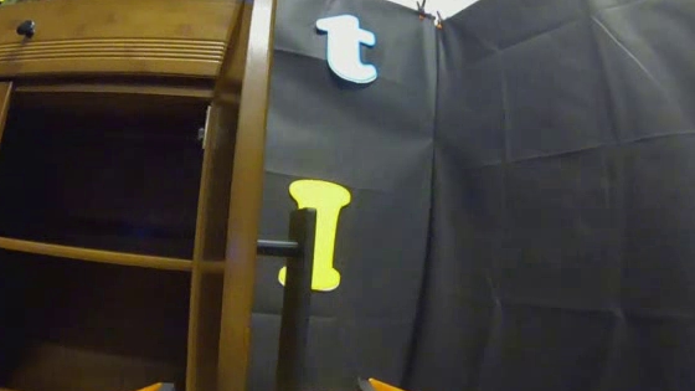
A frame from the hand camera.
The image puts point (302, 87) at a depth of 111 cm.
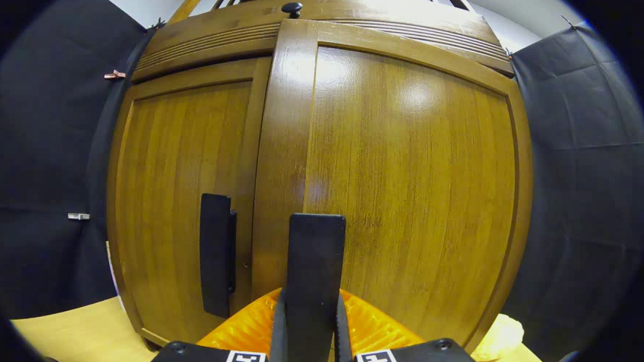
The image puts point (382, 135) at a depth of 18 cm.
